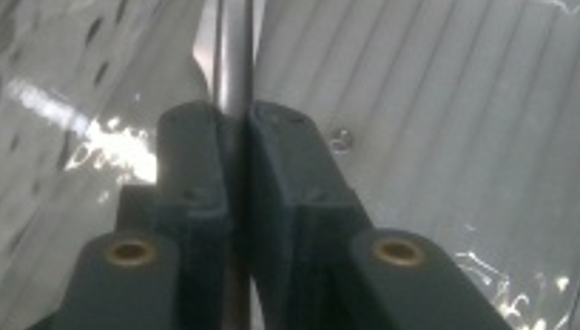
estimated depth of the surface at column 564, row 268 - 19 centimeters
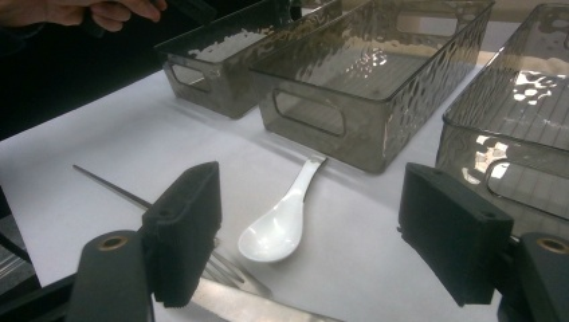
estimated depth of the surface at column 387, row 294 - 18 centimeters
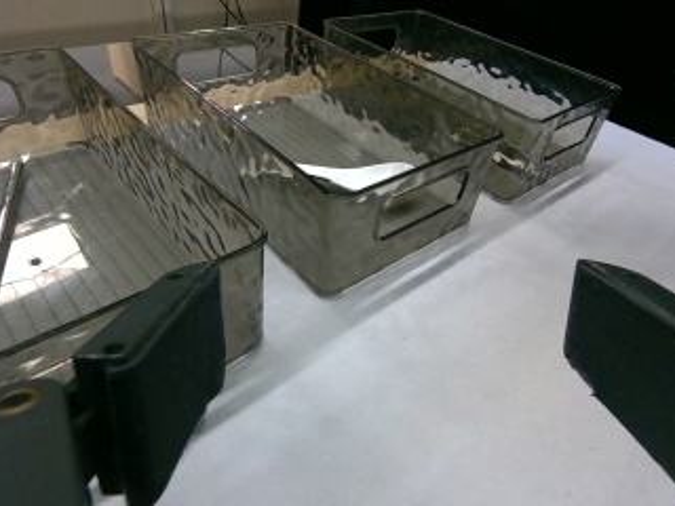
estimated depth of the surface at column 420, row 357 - 26 centimeters
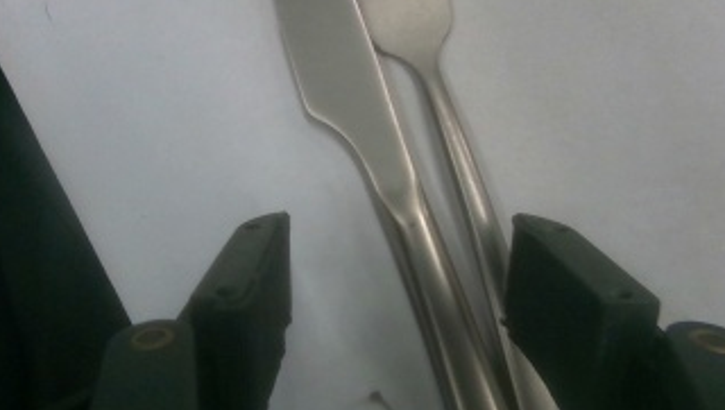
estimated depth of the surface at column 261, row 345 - 7 centimeters
